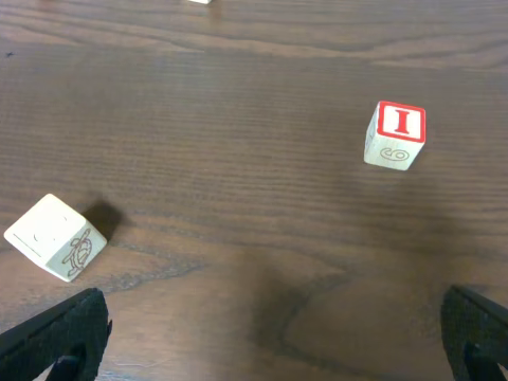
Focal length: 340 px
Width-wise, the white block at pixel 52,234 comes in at four centimetres.
